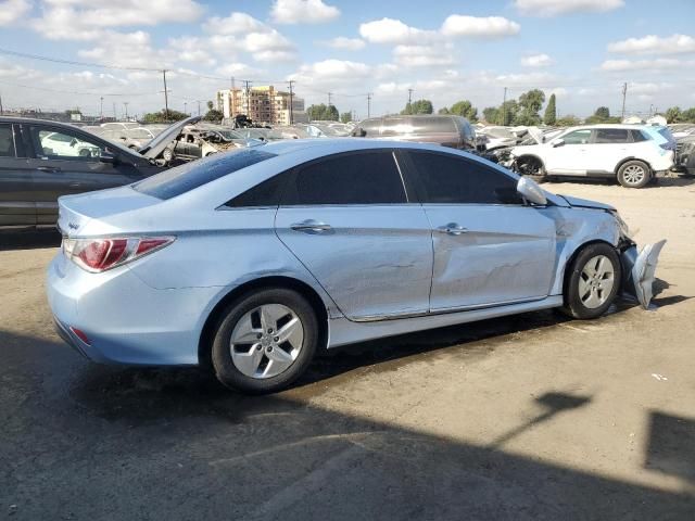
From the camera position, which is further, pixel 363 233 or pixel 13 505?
pixel 363 233

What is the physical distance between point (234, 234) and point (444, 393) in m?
1.63

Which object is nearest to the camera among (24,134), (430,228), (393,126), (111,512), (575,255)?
(111,512)

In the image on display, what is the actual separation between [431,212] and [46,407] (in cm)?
272

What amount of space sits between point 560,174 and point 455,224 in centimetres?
1383

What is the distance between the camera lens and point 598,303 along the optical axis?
5133mm

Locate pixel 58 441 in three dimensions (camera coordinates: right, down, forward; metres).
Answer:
(-1.51, 0.94, 3.16)

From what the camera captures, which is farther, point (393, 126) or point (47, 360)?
point (393, 126)

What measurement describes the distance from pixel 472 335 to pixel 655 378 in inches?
52.8

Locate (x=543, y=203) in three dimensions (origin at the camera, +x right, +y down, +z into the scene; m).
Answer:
(1.53, -0.45, 4.72)

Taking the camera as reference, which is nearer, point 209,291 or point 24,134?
point 209,291

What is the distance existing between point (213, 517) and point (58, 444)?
3.58ft

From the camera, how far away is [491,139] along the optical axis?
82.3 feet

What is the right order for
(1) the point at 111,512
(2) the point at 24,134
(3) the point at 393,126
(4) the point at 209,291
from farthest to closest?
(3) the point at 393,126, (2) the point at 24,134, (4) the point at 209,291, (1) the point at 111,512

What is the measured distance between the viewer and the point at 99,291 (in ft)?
10.8

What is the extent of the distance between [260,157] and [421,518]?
2454 mm

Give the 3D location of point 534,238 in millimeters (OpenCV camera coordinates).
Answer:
(1438, -171, 4641)

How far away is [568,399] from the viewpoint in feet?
12.1

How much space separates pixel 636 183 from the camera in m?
15.8

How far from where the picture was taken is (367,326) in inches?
158

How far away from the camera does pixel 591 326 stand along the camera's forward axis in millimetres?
5055

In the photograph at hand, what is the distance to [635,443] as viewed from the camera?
319 centimetres

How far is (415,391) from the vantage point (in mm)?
3820
